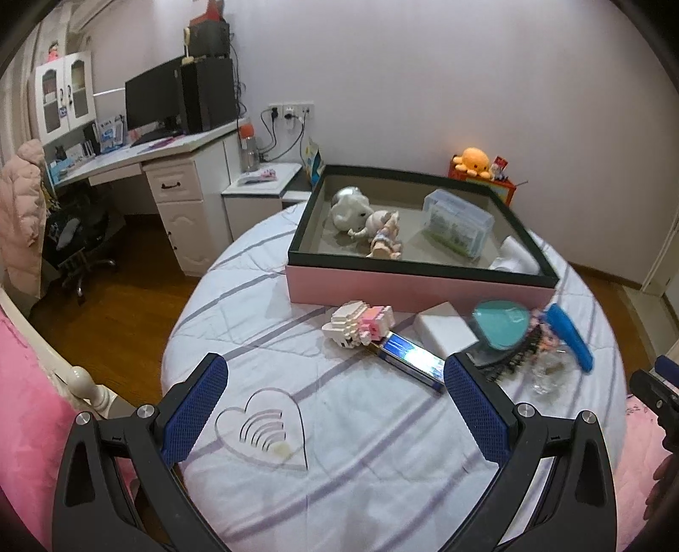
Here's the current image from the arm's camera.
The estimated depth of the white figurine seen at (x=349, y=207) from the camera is 31 cm.
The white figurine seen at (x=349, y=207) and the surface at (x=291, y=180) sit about 102 cm from each other.
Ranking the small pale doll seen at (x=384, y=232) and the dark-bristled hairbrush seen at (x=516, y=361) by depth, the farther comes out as the small pale doll.
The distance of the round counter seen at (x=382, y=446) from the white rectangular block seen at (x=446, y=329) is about 11 cm.
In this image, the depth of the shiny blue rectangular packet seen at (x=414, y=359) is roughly 19 cm.
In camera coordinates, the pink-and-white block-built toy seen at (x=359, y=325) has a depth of 20 cm.
